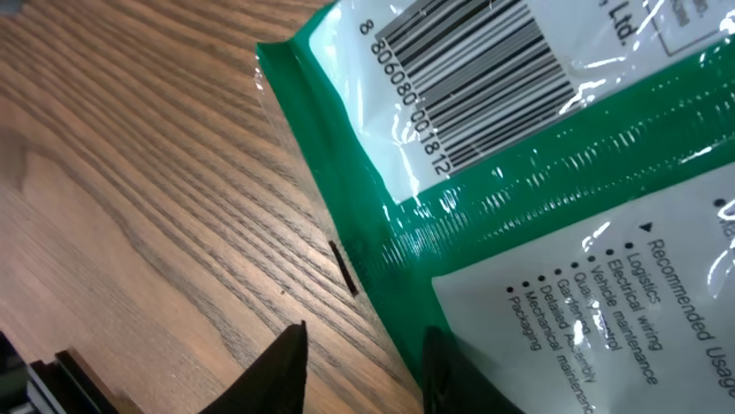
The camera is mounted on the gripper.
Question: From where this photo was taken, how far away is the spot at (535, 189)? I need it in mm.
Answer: It's 90 mm away.

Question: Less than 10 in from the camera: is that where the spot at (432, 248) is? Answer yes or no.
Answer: yes

